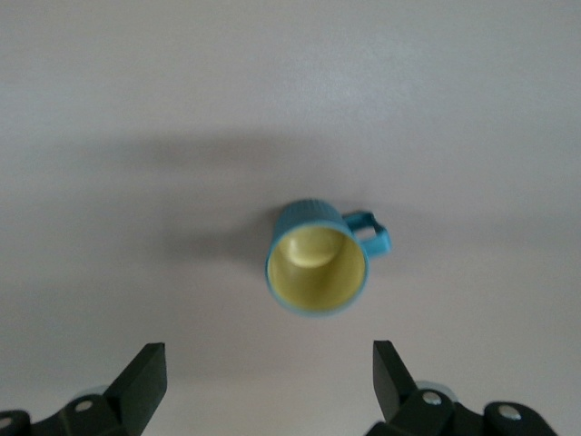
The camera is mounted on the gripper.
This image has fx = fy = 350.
Along the gripper's pointing direction, would the cup @ x=317, y=268 lie beyond a 14 centimeters advance? Yes
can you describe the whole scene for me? a blue mug with a yellow inside sits on a plain, pale grey surface, with its handle pointing to the right. two black gripper fingers reach in from the bottom corners, and soft shadows fall across the surface.
Please say whether the cup @ x=317, y=268 lies to the right of the robot's hand. Yes
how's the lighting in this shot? soft and a bit dim
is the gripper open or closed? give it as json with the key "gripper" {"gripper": "open"}
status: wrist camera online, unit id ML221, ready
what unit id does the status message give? the unit id is ML221.
